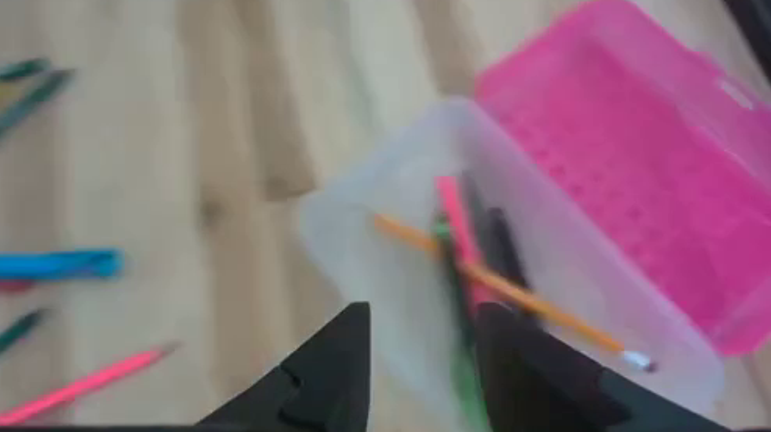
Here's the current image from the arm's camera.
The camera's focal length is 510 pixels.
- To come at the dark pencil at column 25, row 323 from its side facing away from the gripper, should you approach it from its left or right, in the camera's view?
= left
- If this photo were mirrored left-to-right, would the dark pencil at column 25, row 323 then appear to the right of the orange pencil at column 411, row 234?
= yes
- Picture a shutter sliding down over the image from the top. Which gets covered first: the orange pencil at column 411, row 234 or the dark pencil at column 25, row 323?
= the orange pencil
